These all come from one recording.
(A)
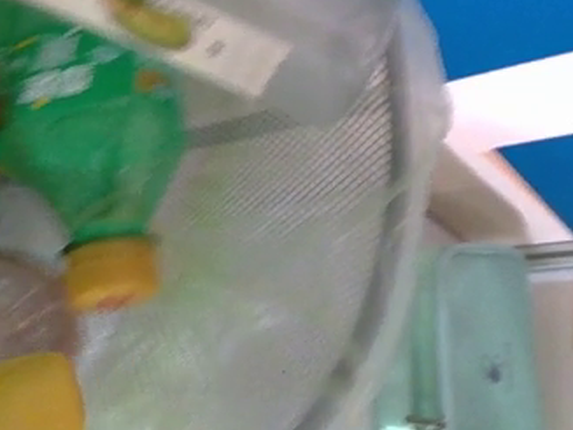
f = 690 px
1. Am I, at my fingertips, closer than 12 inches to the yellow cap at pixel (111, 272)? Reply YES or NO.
YES
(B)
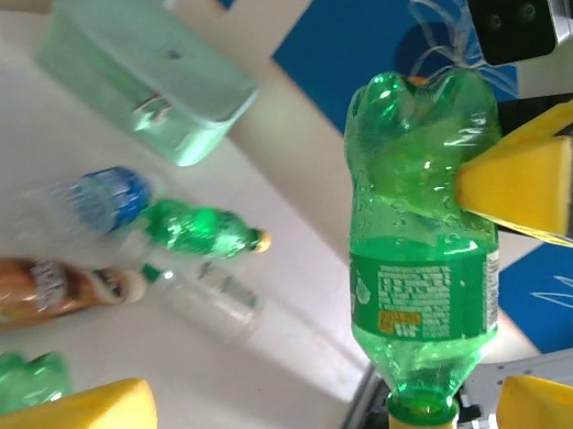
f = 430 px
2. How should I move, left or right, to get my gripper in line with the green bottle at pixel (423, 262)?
Right
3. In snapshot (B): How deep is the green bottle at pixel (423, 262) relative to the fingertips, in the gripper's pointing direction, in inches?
2.8 inches
